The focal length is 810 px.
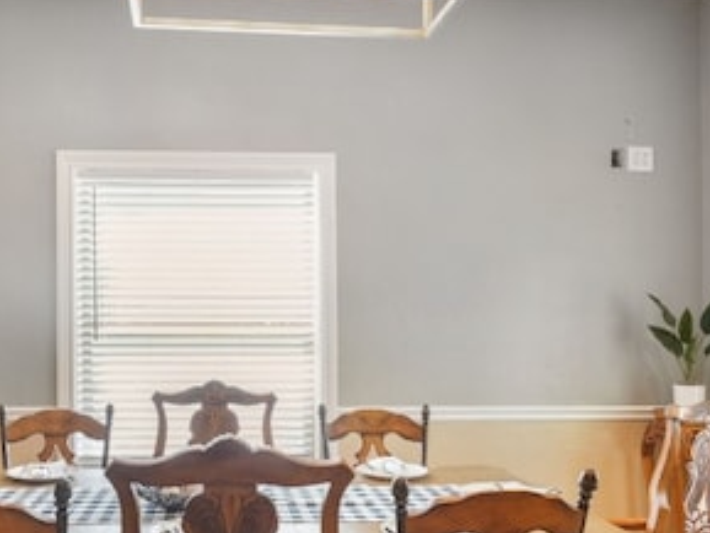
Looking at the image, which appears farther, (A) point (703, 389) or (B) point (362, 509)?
(A) point (703, 389)

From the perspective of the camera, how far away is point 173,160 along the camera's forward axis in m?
3.83

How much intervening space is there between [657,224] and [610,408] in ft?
3.07

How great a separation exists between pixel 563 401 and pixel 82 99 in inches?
109

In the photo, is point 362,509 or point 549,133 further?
point 549,133

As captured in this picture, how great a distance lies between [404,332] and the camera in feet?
13.2

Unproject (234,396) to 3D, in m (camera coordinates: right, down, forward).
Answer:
(-0.47, 0.51, 3.08)

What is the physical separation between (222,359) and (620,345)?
77.2 inches

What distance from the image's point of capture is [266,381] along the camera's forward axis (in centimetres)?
392

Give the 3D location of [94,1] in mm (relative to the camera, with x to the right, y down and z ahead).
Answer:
(-1255, -1266, 3838)

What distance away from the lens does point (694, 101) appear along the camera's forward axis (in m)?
4.38

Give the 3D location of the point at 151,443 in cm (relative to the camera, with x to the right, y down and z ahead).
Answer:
(-100, 86, 379)

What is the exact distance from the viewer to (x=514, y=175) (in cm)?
418

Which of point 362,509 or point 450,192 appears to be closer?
point 362,509

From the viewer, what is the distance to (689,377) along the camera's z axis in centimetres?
406

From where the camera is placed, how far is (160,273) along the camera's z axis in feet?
12.6

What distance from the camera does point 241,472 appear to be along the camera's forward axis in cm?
160

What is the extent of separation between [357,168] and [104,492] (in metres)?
2.12

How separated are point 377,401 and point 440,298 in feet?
1.95

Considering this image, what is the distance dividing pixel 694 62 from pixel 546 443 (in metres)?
2.02

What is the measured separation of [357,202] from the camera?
401 cm
